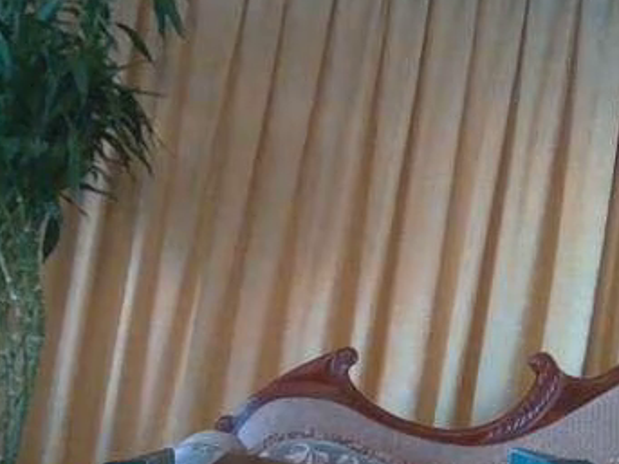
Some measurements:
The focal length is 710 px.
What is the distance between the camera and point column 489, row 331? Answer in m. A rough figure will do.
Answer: 2.5
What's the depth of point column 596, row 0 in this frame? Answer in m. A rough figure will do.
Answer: 2.6
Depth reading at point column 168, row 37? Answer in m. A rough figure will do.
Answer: 2.8
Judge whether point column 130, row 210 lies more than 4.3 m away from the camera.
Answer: No.
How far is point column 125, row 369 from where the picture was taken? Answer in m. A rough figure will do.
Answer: 2.6
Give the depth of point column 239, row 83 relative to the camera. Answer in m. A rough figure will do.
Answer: 2.7
